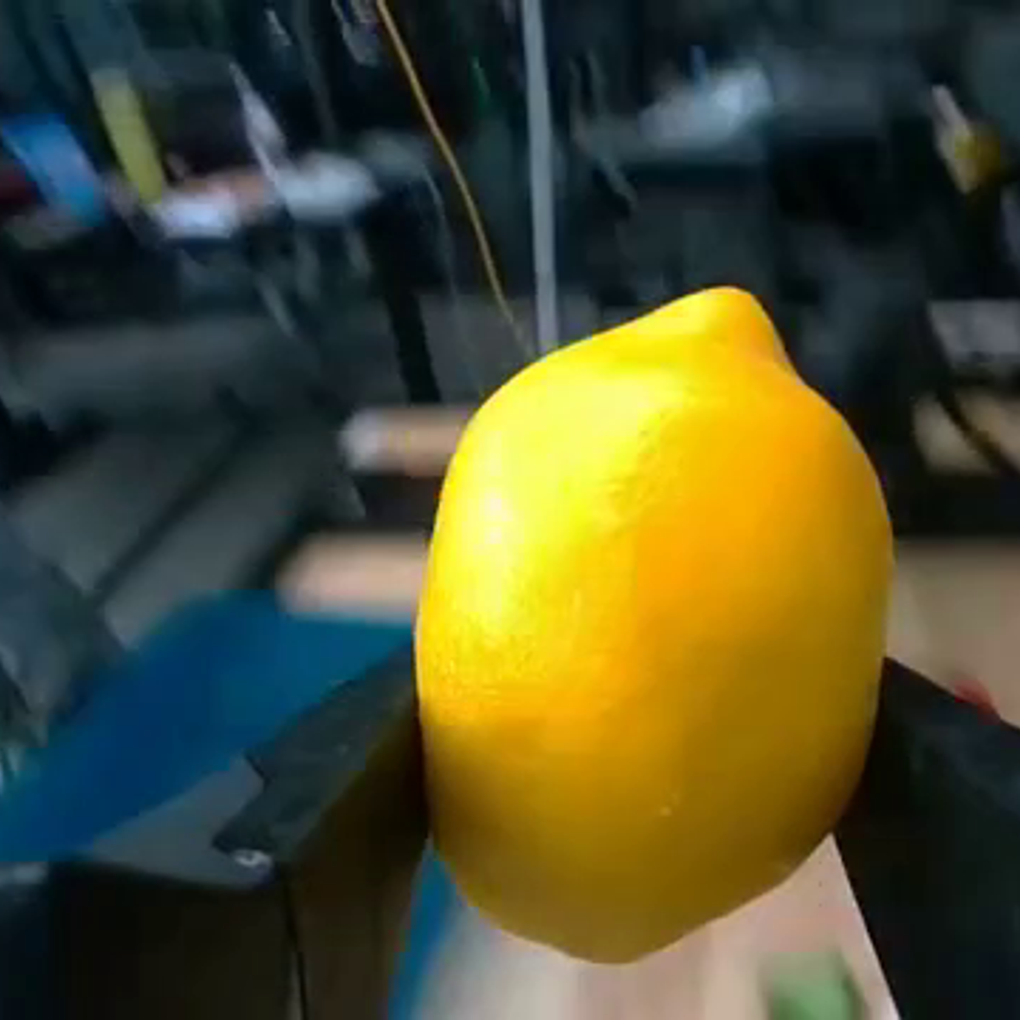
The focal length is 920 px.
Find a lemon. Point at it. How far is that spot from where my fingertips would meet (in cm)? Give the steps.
Where the fingertips would meet: at (640, 679), depth ≈ 11.0 cm
Lemon: at (650, 621), depth ≈ 7.8 cm
Ahead = object depth - fingertip depth = 7.8 - 11.0 = -3.2 cm
Right of the fingertips ≈ -0.2 cm
Down from the fingertips ≈ -1.0 cm
Distance = sqrt(ahead^2 + right^2 + down^2) = sqrt((-3.2)^2 + (-0.2)^2 + (-1.0)^2) = 3.4 cm
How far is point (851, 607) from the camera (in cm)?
8.3
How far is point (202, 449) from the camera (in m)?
2.739
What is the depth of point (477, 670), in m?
0.082
